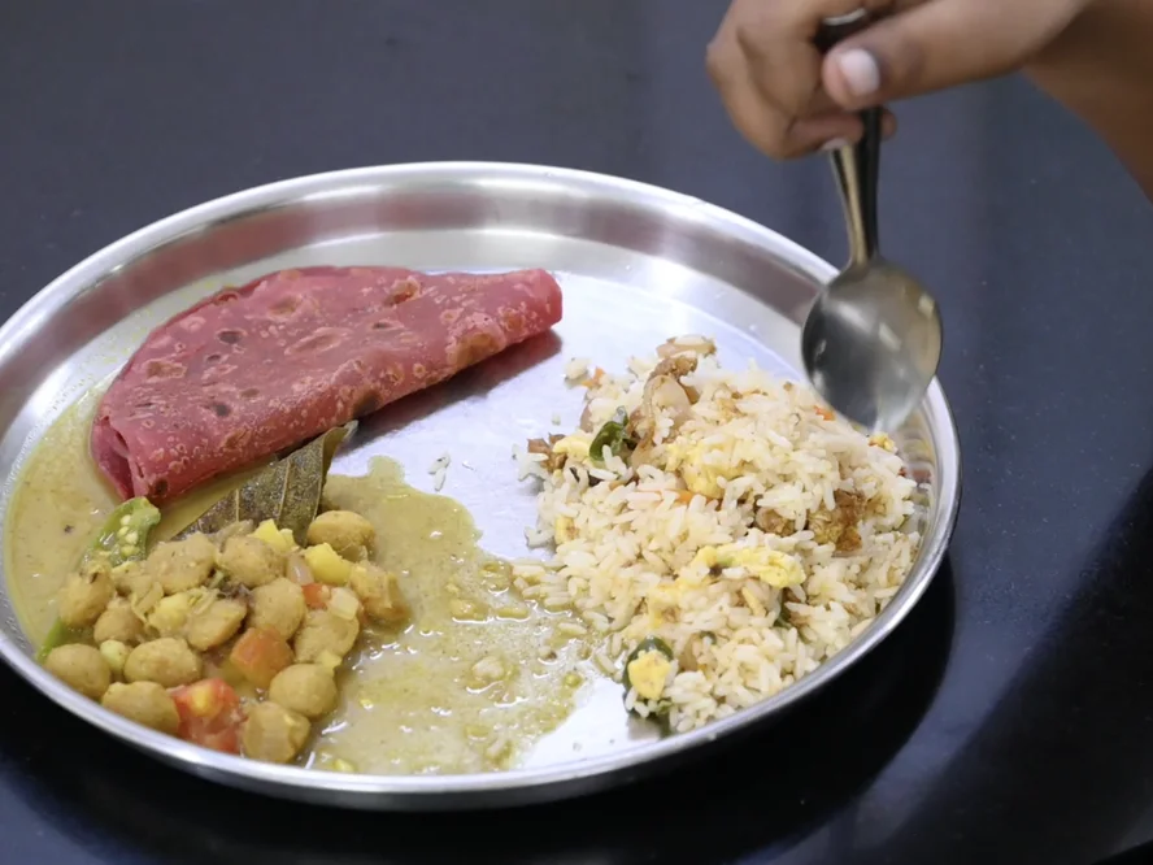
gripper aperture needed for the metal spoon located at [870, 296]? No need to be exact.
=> Around 3 centimeters across.
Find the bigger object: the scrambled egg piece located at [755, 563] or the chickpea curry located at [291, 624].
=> The chickpea curry is bigger in reality.
